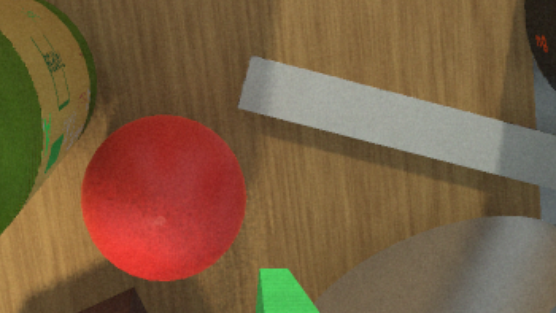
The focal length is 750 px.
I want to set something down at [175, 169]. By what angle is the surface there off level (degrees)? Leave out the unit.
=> 35
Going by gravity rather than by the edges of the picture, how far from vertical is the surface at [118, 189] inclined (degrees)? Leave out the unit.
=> 55
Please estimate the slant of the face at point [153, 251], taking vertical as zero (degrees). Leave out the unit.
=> 66
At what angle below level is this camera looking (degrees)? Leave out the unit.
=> 77
